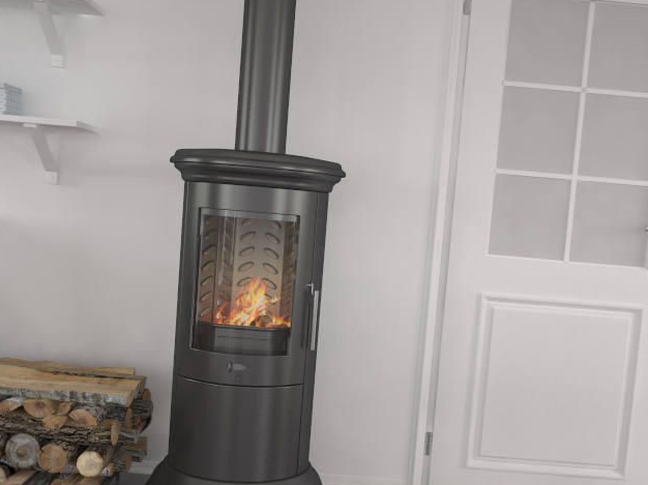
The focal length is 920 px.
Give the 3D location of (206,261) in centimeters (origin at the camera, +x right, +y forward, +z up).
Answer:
(-35, 280, -6)

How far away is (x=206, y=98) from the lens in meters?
3.35

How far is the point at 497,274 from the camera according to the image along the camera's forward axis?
3340 mm

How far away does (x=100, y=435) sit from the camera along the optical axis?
9.15 feet

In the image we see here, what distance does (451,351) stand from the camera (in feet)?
11.0

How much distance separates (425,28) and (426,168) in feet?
1.62

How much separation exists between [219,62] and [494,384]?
1.53m

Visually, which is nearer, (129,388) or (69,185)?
(129,388)

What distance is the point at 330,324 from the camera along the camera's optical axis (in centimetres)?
337

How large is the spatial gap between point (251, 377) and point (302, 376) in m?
0.18

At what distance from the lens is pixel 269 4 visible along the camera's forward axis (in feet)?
9.47

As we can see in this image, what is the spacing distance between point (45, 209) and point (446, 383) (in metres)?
1.59

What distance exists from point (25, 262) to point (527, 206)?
6.03 feet

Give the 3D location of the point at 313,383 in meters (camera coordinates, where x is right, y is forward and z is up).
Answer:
(-0.04, 2.97, -0.46)

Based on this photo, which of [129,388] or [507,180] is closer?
[129,388]

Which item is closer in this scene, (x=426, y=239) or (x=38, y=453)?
(x=38, y=453)

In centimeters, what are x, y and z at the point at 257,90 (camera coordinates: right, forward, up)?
(-20, 290, 47)

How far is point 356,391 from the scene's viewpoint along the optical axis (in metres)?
3.37

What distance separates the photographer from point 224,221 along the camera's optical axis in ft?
9.11

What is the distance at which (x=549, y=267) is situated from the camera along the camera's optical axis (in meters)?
3.33

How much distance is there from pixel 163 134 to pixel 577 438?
1887mm
